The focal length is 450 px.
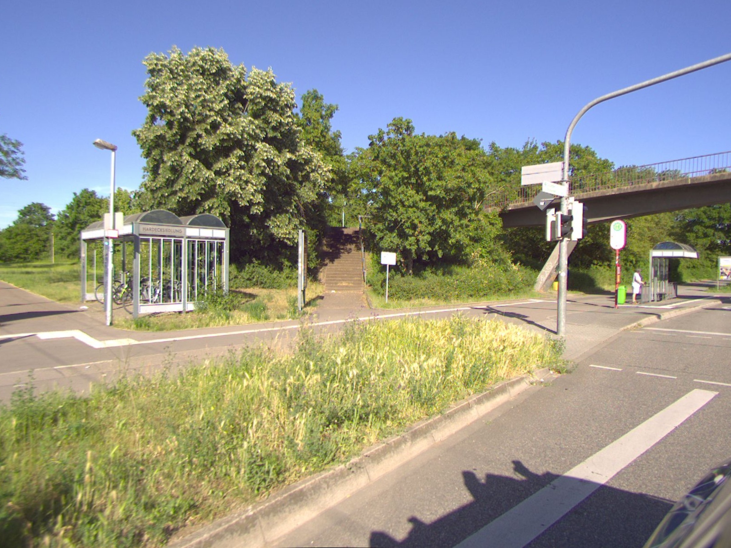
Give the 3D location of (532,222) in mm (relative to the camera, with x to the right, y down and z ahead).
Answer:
(10235, -3075, 28735)

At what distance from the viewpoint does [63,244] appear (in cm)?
5883

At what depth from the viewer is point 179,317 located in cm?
1228

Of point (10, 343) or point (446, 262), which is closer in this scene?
point (10, 343)

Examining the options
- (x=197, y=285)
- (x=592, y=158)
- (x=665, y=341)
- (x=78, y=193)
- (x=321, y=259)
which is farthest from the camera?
(x=78, y=193)

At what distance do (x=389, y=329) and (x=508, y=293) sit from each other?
60.1 feet

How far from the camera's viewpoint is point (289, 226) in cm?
1993

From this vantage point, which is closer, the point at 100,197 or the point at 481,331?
the point at 481,331

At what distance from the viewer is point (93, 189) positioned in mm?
61926

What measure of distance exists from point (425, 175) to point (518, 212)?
14474 mm

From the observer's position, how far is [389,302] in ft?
56.2

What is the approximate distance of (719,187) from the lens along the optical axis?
22.5 meters

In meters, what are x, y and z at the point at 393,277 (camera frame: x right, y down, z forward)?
(1.11, 0.14, 18.57)

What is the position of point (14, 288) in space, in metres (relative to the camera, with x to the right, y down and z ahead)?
(-16.49, 0.66, 20.30)

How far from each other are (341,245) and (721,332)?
2089 centimetres

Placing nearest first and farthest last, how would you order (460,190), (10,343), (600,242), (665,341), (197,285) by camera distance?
(10,343), (665,341), (197,285), (460,190), (600,242)

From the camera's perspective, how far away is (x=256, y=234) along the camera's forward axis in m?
19.7

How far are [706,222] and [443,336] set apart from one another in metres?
52.2

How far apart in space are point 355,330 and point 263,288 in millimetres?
14203

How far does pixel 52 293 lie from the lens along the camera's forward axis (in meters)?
18.0

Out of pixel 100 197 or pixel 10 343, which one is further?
pixel 100 197

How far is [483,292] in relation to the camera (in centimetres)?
2171

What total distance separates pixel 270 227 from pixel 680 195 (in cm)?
2018
